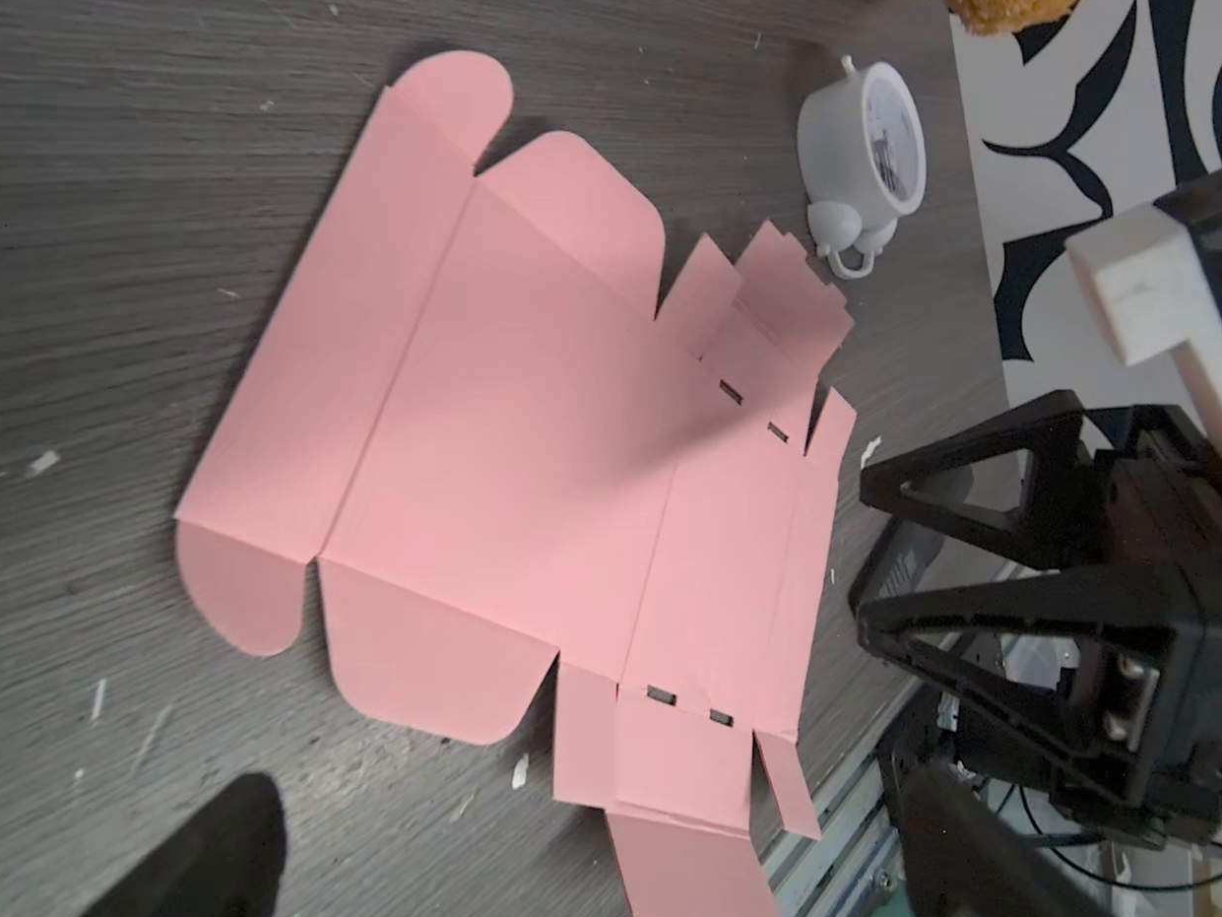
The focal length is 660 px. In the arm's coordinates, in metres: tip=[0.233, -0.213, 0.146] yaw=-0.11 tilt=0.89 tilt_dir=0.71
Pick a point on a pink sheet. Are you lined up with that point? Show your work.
Pink sheet: pixel (545, 469)
Where the gripper would land if lowered vertically: (284, 672)
Offset right in the picture ≈ 0.095 m
Offset up in the picture ≈ 0.062 m
Picture right, in the arm's axes = (cos(yaw), sin(yaw)) = (cos(-0.11), sin(-0.11)) = (0.994, -0.110)
Picture up, in the arm's axes = (-sin(yaw), cos(yaw)) = (0.110, 0.994)
Move = offset right × picture right + offset up × picture up = 0.095 × (0.994, -0.110) + 0.062 × (0.110, 0.994) = (0.101, 0.051) m
New position = tip + move = (0.233, -0.213) + (0.101, 0.051) = (0.334, -0.162) m
Distance to move = √(0.101² + 0.051²) = 0.113 m
Lined up (within 0.02 m)? 0.113 ≥ 0.02, so no
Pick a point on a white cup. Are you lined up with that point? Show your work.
White cup: pixel (860, 128)
Where the gripper would land if lowered vertically: (284, 672)
Offset right in the picture ≈ 0.283 m
Offset up in the picture ≈ 0.250 m
Picture right, in the arm's axes = (cos(yaw), sin(yaw)) = (cos(-0.11), sin(-0.11)) = (0.994, -0.110)
Picture up, in the arm's axes = (-sin(yaw), cos(yaw)) = (0.110, 0.994)
Move = offset right × picture right + offset up × picture up = 0.283 × (0.994, -0.110) + 0.250 × (0.110, 0.994) = (0.309, 0.217) m
New position = tip + move = (0.233, -0.213) + (0.309, 0.217) = (0.542, 0.004) m
Distance to move = √(0.309² + 0.217²) = 0.378 m
Lined up (within 0.02 m)? 0.378 ≥ 0.02, so no
